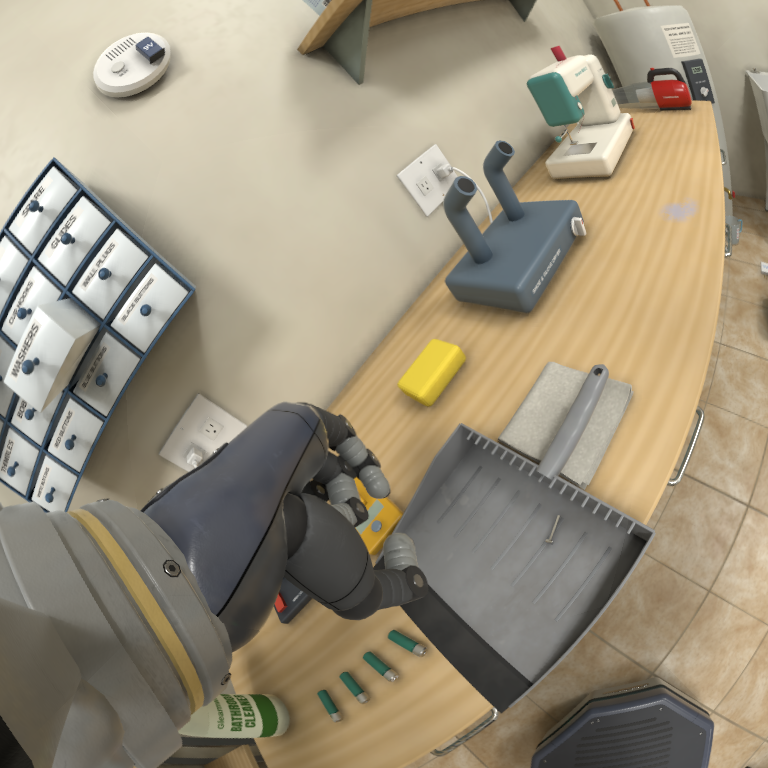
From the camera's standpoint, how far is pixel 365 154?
1.713ft

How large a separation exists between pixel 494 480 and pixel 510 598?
5.36 inches

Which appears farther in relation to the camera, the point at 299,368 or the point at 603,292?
the point at 299,368

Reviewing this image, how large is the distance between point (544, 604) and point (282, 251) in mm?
608

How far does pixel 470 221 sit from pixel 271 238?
1.071ft

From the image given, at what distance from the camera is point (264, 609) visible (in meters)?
0.067

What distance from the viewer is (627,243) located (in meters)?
0.402

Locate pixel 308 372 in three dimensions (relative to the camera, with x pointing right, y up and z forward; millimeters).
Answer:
(-142, 22, 608)

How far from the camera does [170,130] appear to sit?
13.12 inches

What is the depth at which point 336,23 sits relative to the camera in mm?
309

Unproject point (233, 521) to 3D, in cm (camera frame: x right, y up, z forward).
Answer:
(-3.7, -3.3, 6.9)

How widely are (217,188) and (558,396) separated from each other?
1.914 ft

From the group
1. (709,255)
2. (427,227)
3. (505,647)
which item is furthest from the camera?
(427,227)

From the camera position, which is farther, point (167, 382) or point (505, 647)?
point (167, 382)

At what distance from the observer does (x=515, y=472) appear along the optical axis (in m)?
0.339

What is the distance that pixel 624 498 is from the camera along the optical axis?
24.7 cm

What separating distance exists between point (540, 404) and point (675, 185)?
1.880 feet

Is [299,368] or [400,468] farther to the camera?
[299,368]

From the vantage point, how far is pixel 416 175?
585mm

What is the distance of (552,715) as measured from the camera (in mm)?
553

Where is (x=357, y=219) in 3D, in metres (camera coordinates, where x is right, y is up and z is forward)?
(-0.050, 0.309, 0.562)

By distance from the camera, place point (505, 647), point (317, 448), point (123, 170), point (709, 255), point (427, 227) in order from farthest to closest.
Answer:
point (427, 227) > point (123, 170) > point (709, 255) > point (505, 647) > point (317, 448)

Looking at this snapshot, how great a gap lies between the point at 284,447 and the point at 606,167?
81.9cm
